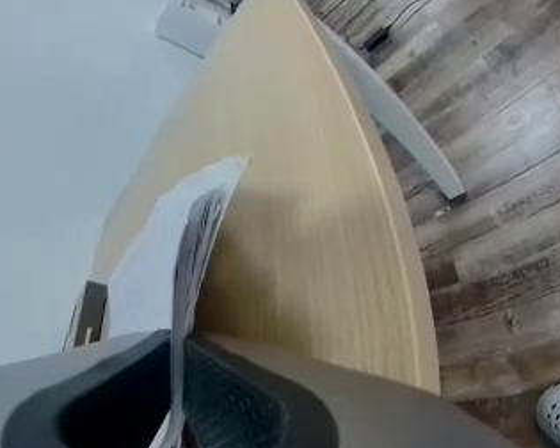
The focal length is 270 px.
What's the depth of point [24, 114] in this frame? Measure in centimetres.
It's 76.4 centimeters away.

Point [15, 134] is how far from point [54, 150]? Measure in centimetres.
Just about 19.5 centimeters.

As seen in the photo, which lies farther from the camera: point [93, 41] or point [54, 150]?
point [93, 41]

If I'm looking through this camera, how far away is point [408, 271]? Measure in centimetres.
Roughly 10.4 centimeters from the viewpoint.

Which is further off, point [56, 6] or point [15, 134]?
Farther: point [56, 6]

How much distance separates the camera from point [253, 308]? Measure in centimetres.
I'd say 15.2 centimeters.

